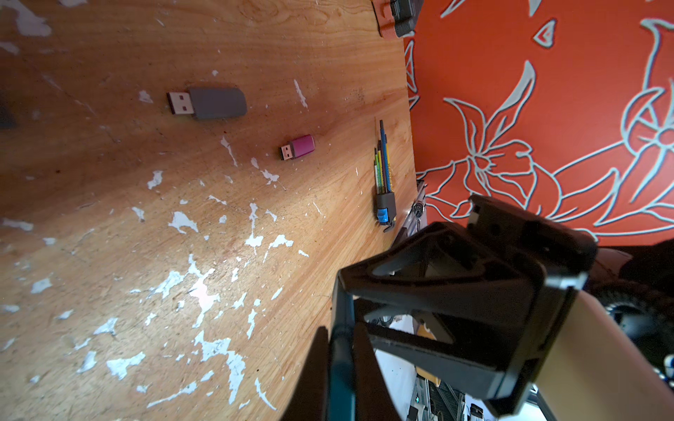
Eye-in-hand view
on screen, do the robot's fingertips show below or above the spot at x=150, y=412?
above
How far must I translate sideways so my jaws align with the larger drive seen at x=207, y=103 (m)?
left: 0.088 m
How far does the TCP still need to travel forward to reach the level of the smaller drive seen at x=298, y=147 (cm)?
16.8 cm
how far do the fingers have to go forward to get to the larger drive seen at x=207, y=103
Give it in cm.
10.6 cm
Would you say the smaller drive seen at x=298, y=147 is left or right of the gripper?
left
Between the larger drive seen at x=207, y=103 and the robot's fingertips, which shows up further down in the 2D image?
the robot's fingertips
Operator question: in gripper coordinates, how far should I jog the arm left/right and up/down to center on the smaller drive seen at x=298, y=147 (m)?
left: 0.041 m, then up: 0.030 m
